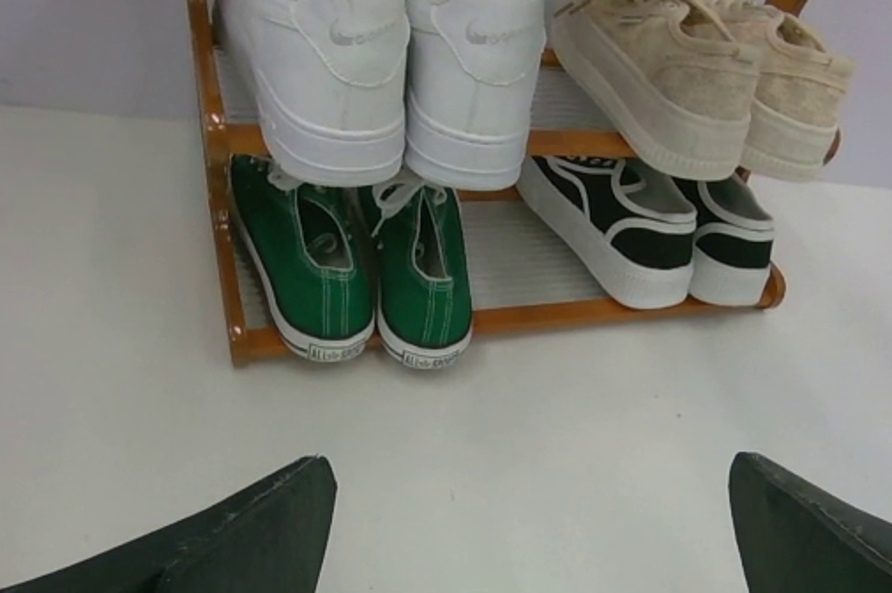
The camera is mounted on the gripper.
Question: Shove the beige shoe located at (654,57) away from the green shoe located at (294,223): does it go right or left in this picture?
Answer: right

Question: From which side of the photo should a sideways-moving cover start so that the beige shoe located at (654,57) stays visible longer than the green shoe located at (294,223), right or left?
Answer: left

Question: Reading the picture as a north-up map, is the beige shoe located at (654,57) further north than the green shoe located at (294,223)?
Answer: yes

Question: Printing this photo line by line beginning at the top, would the green shoe located at (294,223) start printing earlier than the beige shoe located at (654,57)?
Answer: no

